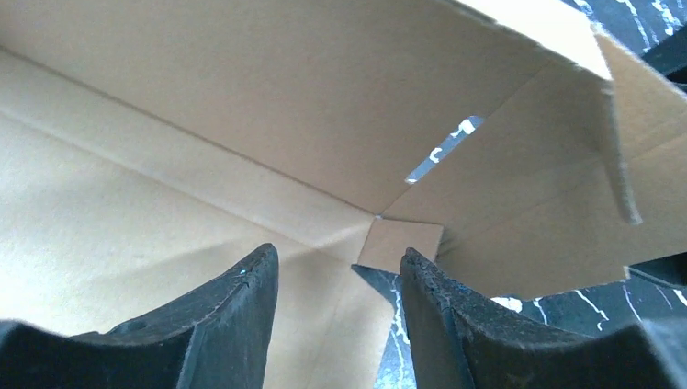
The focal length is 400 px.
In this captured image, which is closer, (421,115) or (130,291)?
(421,115)

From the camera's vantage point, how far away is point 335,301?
18.6 centimetres

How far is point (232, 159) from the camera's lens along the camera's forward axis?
0.195 meters

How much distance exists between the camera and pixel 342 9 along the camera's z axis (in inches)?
4.20

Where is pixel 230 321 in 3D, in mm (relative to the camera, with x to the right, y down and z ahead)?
(-25, 28, 86)

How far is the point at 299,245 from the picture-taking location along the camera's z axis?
0.190 meters

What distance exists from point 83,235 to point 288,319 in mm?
94

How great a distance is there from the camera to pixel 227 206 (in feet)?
0.613

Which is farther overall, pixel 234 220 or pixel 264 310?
pixel 234 220

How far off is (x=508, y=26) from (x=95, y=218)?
0.171 metres

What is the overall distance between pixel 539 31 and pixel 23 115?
205mm

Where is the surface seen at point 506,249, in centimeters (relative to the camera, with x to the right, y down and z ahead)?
(7.0, 2.4, 16.9)

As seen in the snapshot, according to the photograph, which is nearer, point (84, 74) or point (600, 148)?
point (600, 148)

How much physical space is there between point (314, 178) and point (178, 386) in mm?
140

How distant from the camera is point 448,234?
0.181 meters

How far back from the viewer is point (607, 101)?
4.04 inches

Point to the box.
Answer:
(191, 105)

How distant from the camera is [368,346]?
0.183 metres
